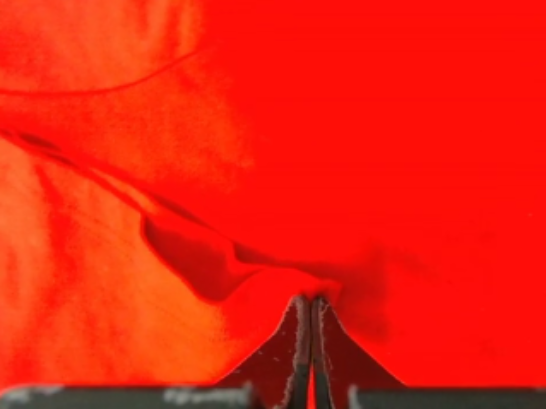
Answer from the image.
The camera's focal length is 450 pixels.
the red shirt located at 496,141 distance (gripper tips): 7.6 cm
